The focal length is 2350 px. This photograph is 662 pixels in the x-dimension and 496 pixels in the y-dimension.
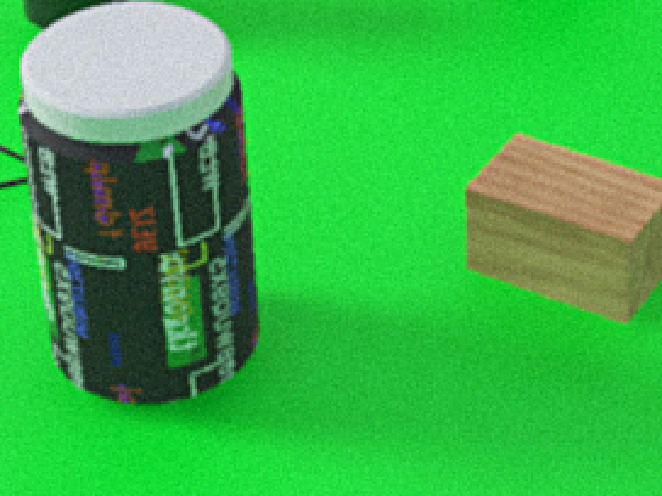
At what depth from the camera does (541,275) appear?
1000 mm

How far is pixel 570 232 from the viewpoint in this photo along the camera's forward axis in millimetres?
976

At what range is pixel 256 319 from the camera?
0.97 m

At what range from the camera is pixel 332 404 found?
0.96 metres

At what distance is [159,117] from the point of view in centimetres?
87.6

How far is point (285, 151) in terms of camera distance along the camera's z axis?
1.10 m

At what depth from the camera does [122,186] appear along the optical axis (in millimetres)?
888

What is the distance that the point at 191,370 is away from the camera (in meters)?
0.95
